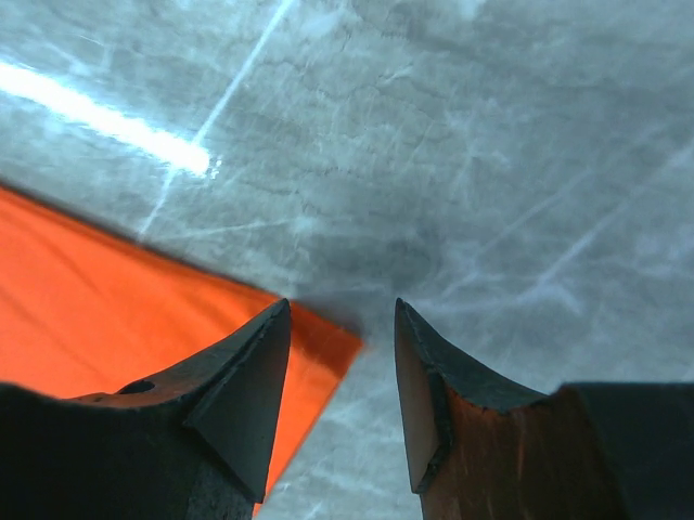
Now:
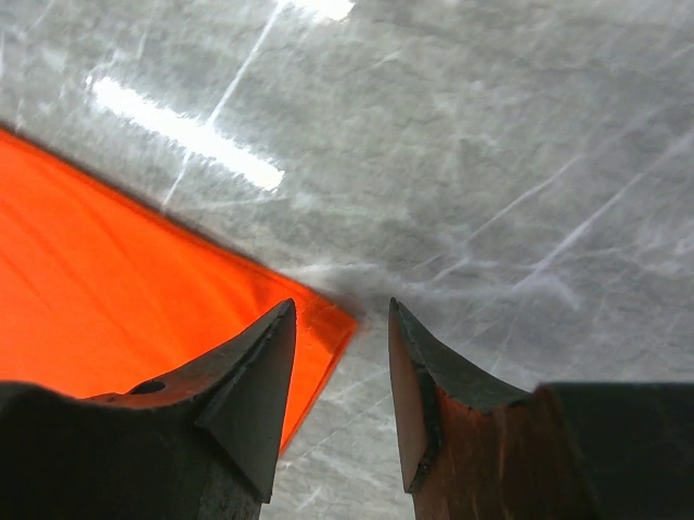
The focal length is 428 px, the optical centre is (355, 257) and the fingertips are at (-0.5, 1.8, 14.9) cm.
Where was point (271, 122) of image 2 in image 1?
[267, 143]
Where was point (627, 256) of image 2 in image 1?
[626, 262]
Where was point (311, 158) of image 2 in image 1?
[313, 180]
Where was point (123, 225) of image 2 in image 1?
[91, 259]
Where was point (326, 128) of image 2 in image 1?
[330, 148]
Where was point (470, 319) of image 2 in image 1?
[475, 330]
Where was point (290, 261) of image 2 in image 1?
[289, 286]
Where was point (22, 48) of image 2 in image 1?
out of view
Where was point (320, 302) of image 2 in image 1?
[323, 325]
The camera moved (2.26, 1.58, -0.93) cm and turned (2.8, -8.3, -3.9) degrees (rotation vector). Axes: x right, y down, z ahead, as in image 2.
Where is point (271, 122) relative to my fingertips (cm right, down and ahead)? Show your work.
Match in image 1: (267, 143)
Lens distortion: small
Without the rotation = (267, 143) rotated by (-2.8, 8.3, 3.9) degrees = (338, 163)
Shift in x = 338 - 271 = 67 px
Pixels from centre = 338 - 355 = -17 px
Depth = (focal length * move right - pixels from centre * move ahead) / shift = (428 * 2.26 - (-17) * (-0.93)) / 67 = (967.28 - 15.81) / 67 = 951.47 / 67 = 14.2 cm
Right of the camera = (x - centre x) * depth / focal length = (271 - 355) * 14.2 / 428 = -2.8 cm
Down from the camera = (y - centre y) * depth / focal length = (122 - 257) * 14.2 / 428 = -4.5 cm
Offset = (right, down, depth) - fingertips = (-2.8, -4.5, 14.2) - (-0.5, 1.8, 14.9) = (-2.3, -6.3, -0.7) cm
If I closed now, would that point be between the fingertips? no
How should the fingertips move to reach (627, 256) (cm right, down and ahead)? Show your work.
Match in image 1: (626, 262)
Lens distortion: small
Without the rotation = (626, 262) rotated by (-2.8, 8.3, 3.9) degrees = (721, 308)
Shift in x = 721 - 627 = 94 px
Pixels from centre = 721 - 355 = 366 px
Depth = (focal length * move right - pixels from centre * move ahead) / shift = (428 * 2.26 - 366 * (-0.93)) / 94 = (967.28 - (-340.38)) / 94 = 1307.66 / 94 = 13.9 cm
Right of the camera = (x - centre x) * depth / focal length = (627 - 355) * 13.9 / 428 = 8.8 cm
Down from the camera = (y - centre y) * depth / focal length = (256 - 257) * 13.9 / 428 = 0.0 cm
Offset = (right, down, depth) - fingertips = (8.8, 0.0, 13.9) - (-0.5, 1.8, 14.9) = (9.3, -1.8, -1.0) cm
If I closed now, would that point be between the fingertips? no
